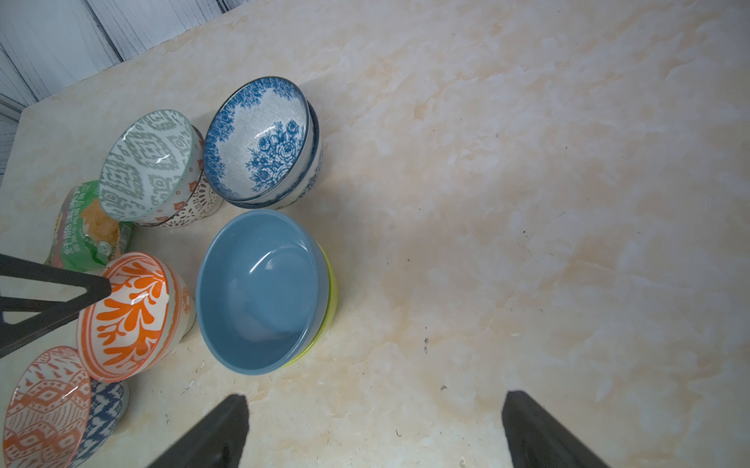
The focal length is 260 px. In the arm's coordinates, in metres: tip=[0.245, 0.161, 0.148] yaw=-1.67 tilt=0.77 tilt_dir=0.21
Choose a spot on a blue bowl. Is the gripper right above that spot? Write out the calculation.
Blue bowl: pixel (261, 291)
Going straight down, the gripper lands at: (418, 349)
Error right in the picture ~ -0.138 m
Error up in the picture ~ 0.046 m
Picture right, in the arm's axes = (cos(yaw), sin(yaw)) = (cos(-1.67), sin(-1.67)) = (-0.099, -0.995)
Picture up, in the arm's axes = (-sin(yaw), cos(yaw)) = (0.995, -0.099)
Move = error right * picture right + error up * picture up = -0.138 * (-0.099, -0.995) + 0.046 * (0.995, -0.099) = (0.059, 0.133) m
Goal = tip + move = (0.245, 0.161) + (0.059, 0.133) = (0.304, 0.294) m
Length of the move = sqrt(0.059**2 + 0.133**2) = 0.145 m
Lined up (within 0.02 m)? 0.145 >= 0.02, so no
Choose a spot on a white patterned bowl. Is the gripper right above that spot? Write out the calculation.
White patterned bowl: pixel (149, 174)
Going straight down, the gripper lands at: (418, 349)
Error right in the picture ~ -0.284 m
Error up in the picture ~ 0.166 m
Picture right, in the arm's axes = (cos(yaw), sin(yaw)) = (cos(-1.67), sin(-1.67)) = (-0.099, -0.995)
Picture up, in the arm's axes = (-sin(yaw), cos(yaw)) = (0.995, -0.099)
Move = error right * picture right + error up * picture up = -0.284 * (-0.099, -0.995) + 0.166 * (0.995, -0.099) = (0.193, 0.266) m
Goal = tip + move = (0.245, 0.161) + (0.193, 0.266) = (0.438, 0.427) m
Length of the move = sqrt(0.193**2 + 0.266**2) = 0.329 m
Lined up (within 0.02 m)? 0.329 >= 0.02, so no
